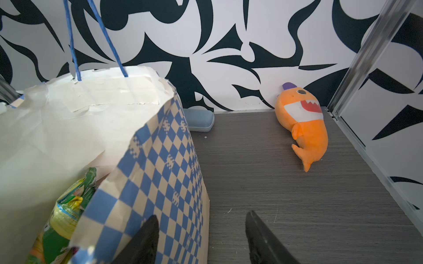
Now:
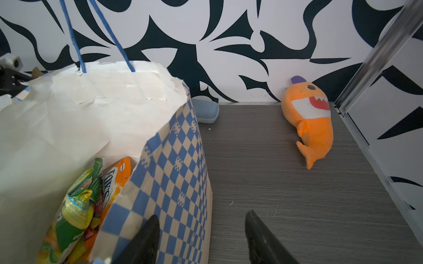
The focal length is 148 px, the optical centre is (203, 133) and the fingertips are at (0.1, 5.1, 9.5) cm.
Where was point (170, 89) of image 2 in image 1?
[161, 92]
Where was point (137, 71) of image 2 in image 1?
[130, 76]
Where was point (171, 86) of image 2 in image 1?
[161, 88]
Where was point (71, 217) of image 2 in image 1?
[60, 226]
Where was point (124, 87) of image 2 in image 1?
[117, 93]
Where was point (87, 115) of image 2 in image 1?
[81, 123]
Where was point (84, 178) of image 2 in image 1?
[75, 186]
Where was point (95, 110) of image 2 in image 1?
[90, 118]
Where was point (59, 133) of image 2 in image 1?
[52, 141]
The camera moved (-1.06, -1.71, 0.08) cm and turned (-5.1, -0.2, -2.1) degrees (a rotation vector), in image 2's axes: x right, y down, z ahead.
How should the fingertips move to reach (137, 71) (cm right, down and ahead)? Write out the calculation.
In image 1: (130, 76)
Lens distortion: small
Corrected for the turn = (130, 76) rotated by (5.1, 0.2, 2.1) degrees = (130, 58)
Disparity in y = 58 − 71 = -13 px
Pixels from centre = 58 − 133 = -75 px
Depth = (focal length × move down − pixels from centre × move ahead) ÷ disparity = (148 × (-1.71) − (-75) × 0.08) ÷ (-13) = (-253.08 − (-6)) ÷ (-13) = -247.08 ÷ (-13) = 19.0 cm
Right of the camera ≈ -8.5 cm
Down from the camera ≈ -7.4 cm
Offset = (right, down, depth) − fingertips = (-8.5, -7.4, 19.0) − (0.1, 5.1, 9.5) = (-8.6, -12.5, 9.5) cm
If I closed now, would that point be between the fingertips? no
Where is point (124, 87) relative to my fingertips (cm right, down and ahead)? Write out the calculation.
In image 1: (117, 93)
Lens distortion: small
Corrected for the turn = (117, 93) rotated by (5.1, 0.2, 2.1) degrees = (117, 75)
Disparity in y = 75 − 87 = -12 px
Pixels from centre = 75 − 133 = -58 px
Depth = (focal length × move down − pixels from centre × move ahead) ÷ disparity = (148 × (-1.71) − (-58) × 0.08) ÷ (-12) = (-253.08 − (-4.64)) ÷ (-12) = -248.44 ÷ (-12) = 20.7 cm
Right of the camera ≈ -11.1 cm
Down from the camera ≈ -6.0 cm
Offset = (right, down, depth) − fingertips = (-11.1, -6.0, 20.7) − (0.1, 5.1, 9.5) = (-11.2, -11.1, 11.2) cm
If I closed now, would that point be between the fingertips? no
